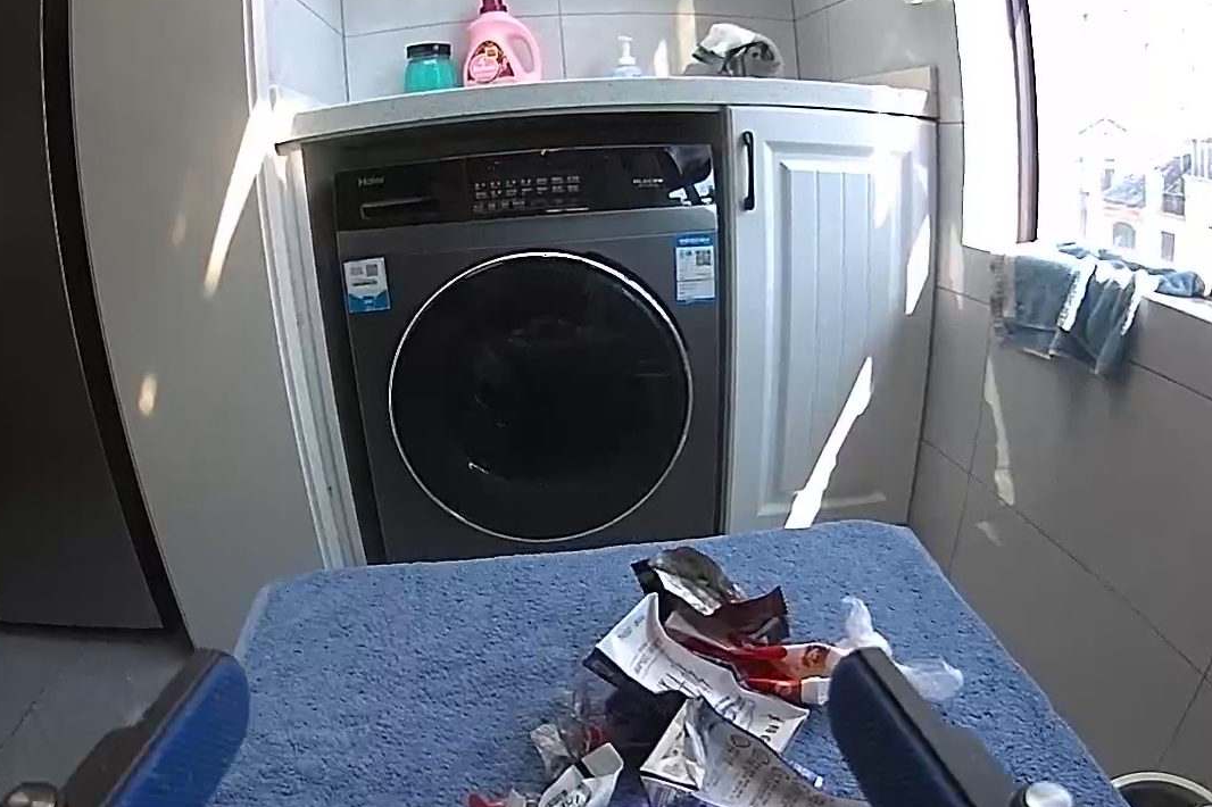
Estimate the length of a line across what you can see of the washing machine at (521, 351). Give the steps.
True size ≈ 60.4 cm
Edge pixels: (350, 361), (724, 341)
Size in the image = √((724 - 350)² + (361 - 341)²) = 375 px
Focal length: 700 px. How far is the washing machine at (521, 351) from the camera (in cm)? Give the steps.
Distance from the camera = focal length · true size / size in the image = 700 · 60.4 / 375 = 112.7 cm
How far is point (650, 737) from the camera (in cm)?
40.5
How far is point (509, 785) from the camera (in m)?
0.383
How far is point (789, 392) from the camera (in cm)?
117.8
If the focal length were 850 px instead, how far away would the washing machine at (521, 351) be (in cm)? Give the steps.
Distance from the camera = focal length · true size / size in the image = 850 · 60.4 / 375 = 136.9 cm
